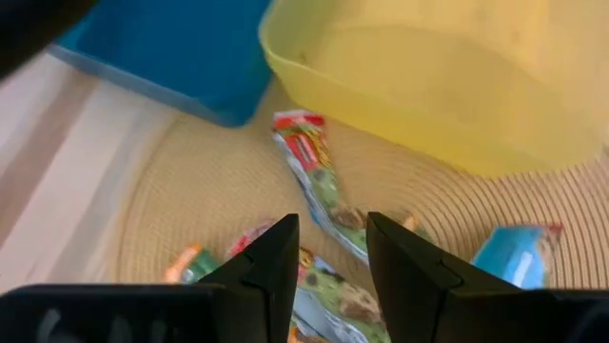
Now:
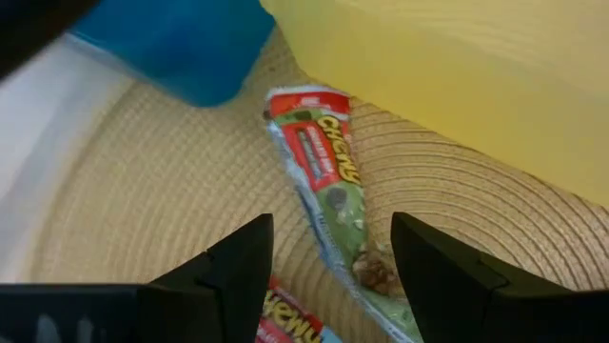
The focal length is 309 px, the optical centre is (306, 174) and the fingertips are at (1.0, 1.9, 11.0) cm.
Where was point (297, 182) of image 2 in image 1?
[295, 168]
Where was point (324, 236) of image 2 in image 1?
[312, 197]
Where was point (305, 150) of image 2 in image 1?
[300, 149]
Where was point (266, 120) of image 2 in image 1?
[274, 133]
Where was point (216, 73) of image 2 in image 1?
[243, 107]
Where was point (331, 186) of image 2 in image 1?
[316, 169]
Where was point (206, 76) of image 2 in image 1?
[238, 109]
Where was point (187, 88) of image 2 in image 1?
[227, 116]
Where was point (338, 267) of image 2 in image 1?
[321, 214]
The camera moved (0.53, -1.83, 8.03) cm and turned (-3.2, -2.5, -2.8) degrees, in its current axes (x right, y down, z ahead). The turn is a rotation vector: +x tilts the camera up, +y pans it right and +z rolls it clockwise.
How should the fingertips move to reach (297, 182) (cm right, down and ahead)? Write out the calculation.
In image 1: (295, 168)
Lens distortion: small
Corrected for the turn = (295, 168) rotated by (3.2, 2.5, 2.8) degrees = (309, 151)
Parallax in y = 151 − 182 = -31 px
Pixels from centre = 151 − 174 = -23 px
Depth = (focal length × move down − pixels from centre × move ahead) / parallax = (309 × (-1.83) − (-23) × 8.03) / (-31) = (-565.47 − (-184.69)) / (-31) = -380.78 / (-31) = 12.3 cm
Right of the camera = (x − centre x) × depth / focal length = (297 − 306) × 12.3 / 309 = -0.4 cm
Down from the camera = (y − centre y) × depth / focal length = (182 − 174) × 12.3 / 309 = 0.3 cm
Offset = (right, down, depth) − fingertips = (-0.4, 0.3, 12.3) − (1.0, 1.9, 11.0) = (-1.4, -1.6, 1.3) cm
If I closed now, would that point be between the fingertips? no
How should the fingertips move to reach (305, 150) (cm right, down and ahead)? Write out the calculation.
In image 1: (300, 149)
Lens distortion: small
Corrected for the turn = (300, 149) rotated by (3.2, 2.5, 2.8) degrees = (315, 132)
Parallax in y = 132 − 150 = -18 px
Pixels from centre = 132 − 174 = -42 px
Depth = (focal length × move down − pixels from centre × move ahead) / parallax = (309 × (-1.83) − (-42) × 8.03) / (-18) = (-565.47 − (-337.26)) / (-18) = -228.21 / (-18) = 12.7 cm
Right of the camera = (x − centre x) × depth / focal length = (305 − 306) × 12.7 / 309 = 0.0 cm
Down from the camera = (y − centre y) × depth / focal length = (150 − 174) × 12.7 / 309 = -1.0 cm
Offset = (right, down, depth) − fingertips = (0.0, -1.0, 12.7) − (1.0, 1.9, 11.0) = (-1.0, -2.9, 1.7) cm
If I closed now, would that point be between the fingertips? no
